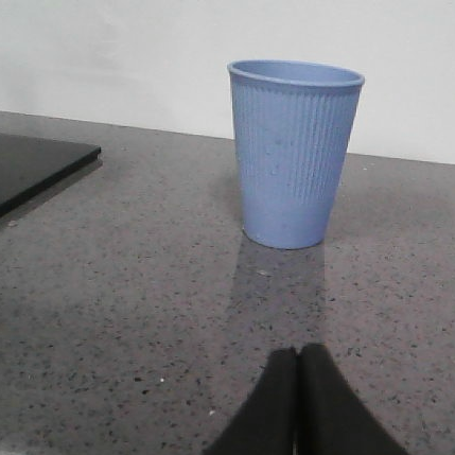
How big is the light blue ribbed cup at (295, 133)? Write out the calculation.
True size ≈ 12.4 cm
Edge pixels: (295, 62), (295, 248)
Size in the image = 248 - 62 = 186 px
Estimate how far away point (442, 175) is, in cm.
50.9
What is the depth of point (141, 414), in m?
0.201
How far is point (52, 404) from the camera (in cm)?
20.2
